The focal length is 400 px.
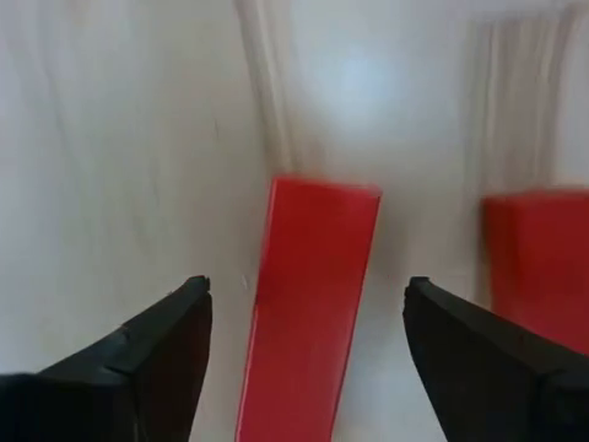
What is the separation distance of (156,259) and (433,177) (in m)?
0.088

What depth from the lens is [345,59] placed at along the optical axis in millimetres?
114

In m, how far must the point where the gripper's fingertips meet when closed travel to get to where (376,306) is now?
0.029

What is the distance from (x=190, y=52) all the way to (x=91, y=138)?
3.9cm

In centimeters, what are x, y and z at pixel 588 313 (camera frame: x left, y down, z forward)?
(-8.1, 2.6, 11.3)

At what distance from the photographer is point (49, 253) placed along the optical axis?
0.397ft

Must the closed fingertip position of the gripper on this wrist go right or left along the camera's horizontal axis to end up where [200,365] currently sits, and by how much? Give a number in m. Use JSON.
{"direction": "left", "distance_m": 0.026}

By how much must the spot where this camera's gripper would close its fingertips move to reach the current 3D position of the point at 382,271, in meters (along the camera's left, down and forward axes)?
(-0.023, -0.004, 0.016)

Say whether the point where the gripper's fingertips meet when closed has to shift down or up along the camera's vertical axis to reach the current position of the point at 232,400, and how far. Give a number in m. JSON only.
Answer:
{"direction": "down", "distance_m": 0.041}

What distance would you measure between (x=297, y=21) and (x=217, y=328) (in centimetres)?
9.6

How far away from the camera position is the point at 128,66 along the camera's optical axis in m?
0.112

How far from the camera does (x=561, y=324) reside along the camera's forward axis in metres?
0.114

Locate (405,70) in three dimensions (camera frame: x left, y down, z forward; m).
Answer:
(-0.031, -0.043, 0.115)

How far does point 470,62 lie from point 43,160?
0.422 ft

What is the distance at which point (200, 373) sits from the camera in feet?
0.302

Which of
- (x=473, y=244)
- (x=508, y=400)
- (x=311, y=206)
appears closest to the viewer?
(x=508, y=400)

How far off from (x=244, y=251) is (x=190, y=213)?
0.020m

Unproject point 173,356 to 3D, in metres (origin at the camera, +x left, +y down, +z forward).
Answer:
(0.023, 0.026, 0.074)

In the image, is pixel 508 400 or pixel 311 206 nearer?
pixel 508 400

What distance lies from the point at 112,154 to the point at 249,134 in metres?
0.042

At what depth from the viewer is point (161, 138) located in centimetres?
11.6

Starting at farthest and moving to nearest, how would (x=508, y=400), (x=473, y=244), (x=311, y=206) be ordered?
(x=473, y=244)
(x=311, y=206)
(x=508, y=400)

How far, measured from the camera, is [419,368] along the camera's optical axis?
98 mm

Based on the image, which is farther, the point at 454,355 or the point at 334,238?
the point at 334,238

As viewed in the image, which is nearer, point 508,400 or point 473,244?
point 508,400

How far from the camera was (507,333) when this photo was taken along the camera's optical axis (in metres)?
0.075

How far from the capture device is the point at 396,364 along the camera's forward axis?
0.431ft
